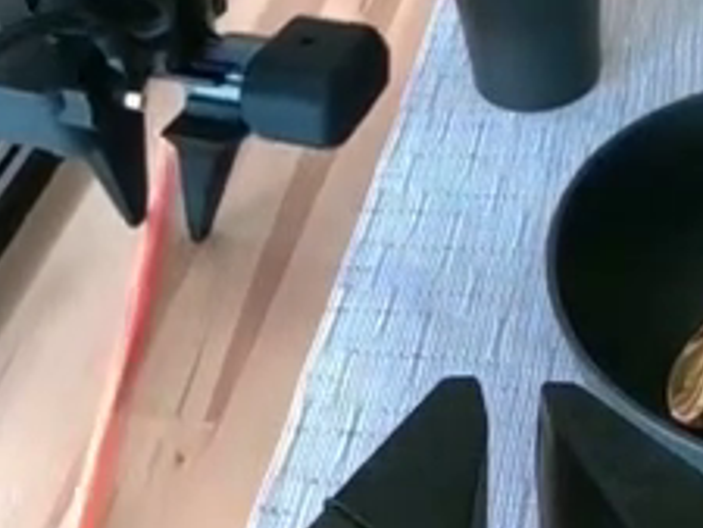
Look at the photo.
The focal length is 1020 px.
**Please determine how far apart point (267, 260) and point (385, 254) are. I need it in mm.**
55 millimeters

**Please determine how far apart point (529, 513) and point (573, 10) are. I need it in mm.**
223 millimeters

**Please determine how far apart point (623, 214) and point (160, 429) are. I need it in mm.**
199 millimeters

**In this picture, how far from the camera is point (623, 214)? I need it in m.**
0.342 meters

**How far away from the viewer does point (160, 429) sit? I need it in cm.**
40.8 centimeters

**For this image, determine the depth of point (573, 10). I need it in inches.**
17.3 inches

